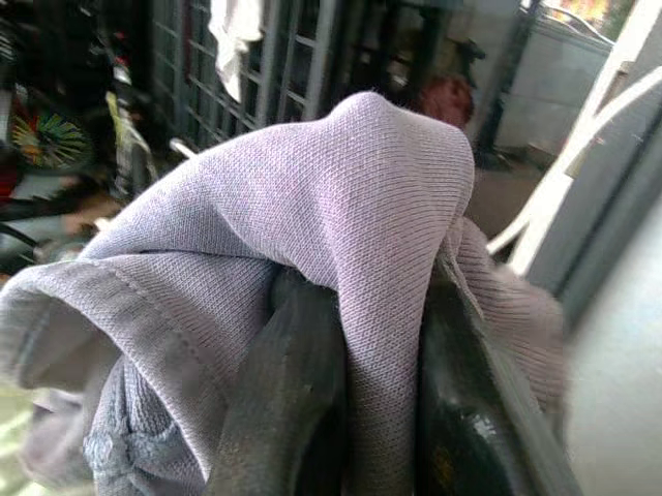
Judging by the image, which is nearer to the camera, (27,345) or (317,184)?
(317,184)

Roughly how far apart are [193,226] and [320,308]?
38 millimetres

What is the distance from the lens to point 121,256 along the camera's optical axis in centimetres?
9.1

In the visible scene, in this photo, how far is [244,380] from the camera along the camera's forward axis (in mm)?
61

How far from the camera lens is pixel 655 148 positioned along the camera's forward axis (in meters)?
0.45

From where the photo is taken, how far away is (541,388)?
0.11 m

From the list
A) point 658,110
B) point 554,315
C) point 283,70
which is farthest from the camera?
point 283,70

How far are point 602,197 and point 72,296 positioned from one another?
1.852 feet

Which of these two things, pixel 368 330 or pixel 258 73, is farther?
pixel 258 73

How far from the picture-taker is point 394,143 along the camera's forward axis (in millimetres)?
72

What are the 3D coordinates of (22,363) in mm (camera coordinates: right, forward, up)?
(-70, 95, -28)

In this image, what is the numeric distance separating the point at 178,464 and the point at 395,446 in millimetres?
47

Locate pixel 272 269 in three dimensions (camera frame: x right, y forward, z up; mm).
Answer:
(-12, 91, -6)

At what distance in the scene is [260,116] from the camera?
1.19 meters

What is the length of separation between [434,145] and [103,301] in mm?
70

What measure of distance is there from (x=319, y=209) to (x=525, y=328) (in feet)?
0.24

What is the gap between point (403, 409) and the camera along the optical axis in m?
0.06

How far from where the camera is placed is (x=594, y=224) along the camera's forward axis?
0.51 metres

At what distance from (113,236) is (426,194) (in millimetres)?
70

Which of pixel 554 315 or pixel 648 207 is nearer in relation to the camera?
pixel 554 315

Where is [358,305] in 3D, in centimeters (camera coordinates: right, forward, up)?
(0.4, 6.4, -1.0)

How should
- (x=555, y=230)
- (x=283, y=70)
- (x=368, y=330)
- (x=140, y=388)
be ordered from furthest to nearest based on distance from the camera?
(x=283, y=70) → (x=555, y=230) → (x=140, y=388) → (x=368, y=330)

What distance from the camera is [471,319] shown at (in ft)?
0.21
